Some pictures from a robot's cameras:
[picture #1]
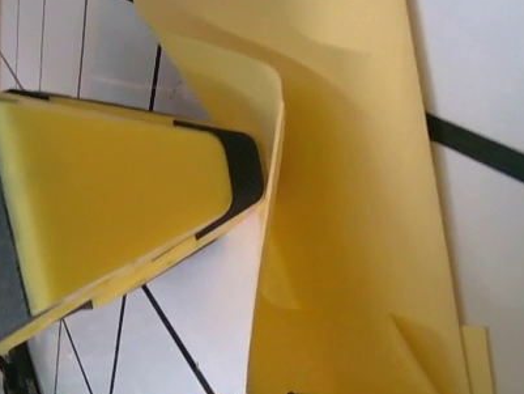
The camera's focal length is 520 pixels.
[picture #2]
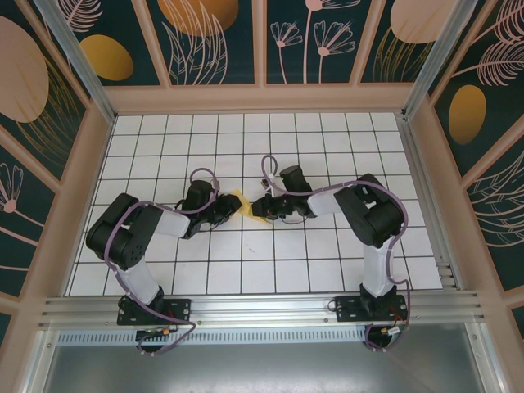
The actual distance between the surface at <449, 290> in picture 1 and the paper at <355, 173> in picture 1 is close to 3 cm.
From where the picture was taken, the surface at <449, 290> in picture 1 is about 8 cm away.
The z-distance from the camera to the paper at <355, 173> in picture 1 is 10 cm.
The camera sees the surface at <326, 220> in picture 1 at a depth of 11 cm.
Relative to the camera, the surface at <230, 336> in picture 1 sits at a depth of 15 cm.
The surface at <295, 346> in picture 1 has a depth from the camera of 11 cm.
